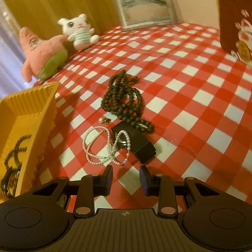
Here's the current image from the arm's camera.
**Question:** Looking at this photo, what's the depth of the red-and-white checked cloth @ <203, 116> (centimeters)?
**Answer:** From where the picture was taken, the red-and-white checked cloth @ <203, 116> is about 18.4cm away.

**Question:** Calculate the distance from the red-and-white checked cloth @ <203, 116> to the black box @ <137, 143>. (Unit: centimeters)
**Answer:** Measured point to point, the red-and-white checked cloth @ <203, 116> and the black box @ <137, 143> are 10.3cm apart.

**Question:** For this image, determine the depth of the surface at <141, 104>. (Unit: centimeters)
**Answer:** In camera coordinates, the surface at <141, 104> has a depth of 22.8cm.

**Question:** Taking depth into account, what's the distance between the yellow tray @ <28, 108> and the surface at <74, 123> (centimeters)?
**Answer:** The real-world distance between the yellow tray @ <28, 108> and the surface at <74, 123> is approximately 16.5cm.

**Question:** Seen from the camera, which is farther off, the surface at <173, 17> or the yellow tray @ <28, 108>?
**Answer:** Comparing the surface at <173, 17> with the yellow tray @ <28, 108>, the object at greater depth is the surface at <173, 17>.

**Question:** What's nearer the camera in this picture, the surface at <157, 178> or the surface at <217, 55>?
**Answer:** Of the surface at <217, 55> and the surface at <157, 178>, the one nearer the lens is the surface at <157, 178>.

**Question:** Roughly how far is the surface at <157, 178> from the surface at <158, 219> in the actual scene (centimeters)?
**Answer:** A straight line from the surface at <157, 178> to the surface at <158, 219> would be 4.5cm long.

